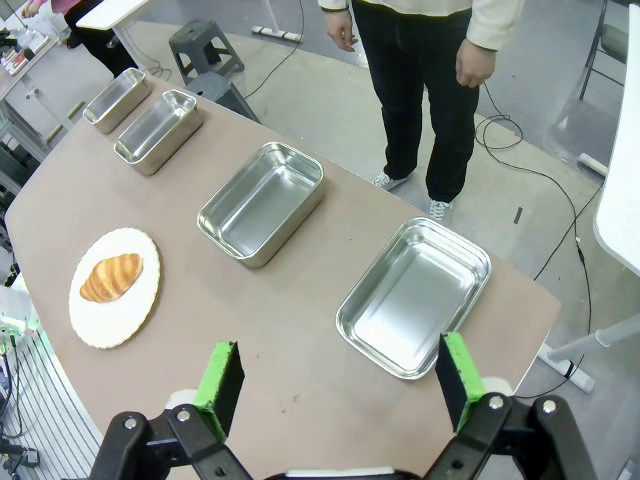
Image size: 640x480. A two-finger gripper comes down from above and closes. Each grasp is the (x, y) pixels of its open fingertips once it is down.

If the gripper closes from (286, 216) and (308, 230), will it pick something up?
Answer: Yes

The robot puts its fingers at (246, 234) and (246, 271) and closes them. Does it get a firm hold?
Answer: No

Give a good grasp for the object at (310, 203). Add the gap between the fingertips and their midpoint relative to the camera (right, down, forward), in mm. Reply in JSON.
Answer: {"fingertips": [[295, 202], [315, 225]], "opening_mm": 53, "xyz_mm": [-22, -49, 523]}

